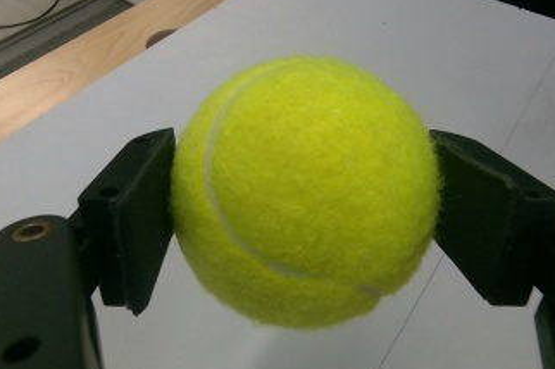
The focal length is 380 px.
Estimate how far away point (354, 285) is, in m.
0.086
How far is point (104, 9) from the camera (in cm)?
163.1
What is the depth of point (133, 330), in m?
0.200
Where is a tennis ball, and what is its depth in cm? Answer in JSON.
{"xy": [307, 181], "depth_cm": 8.2}
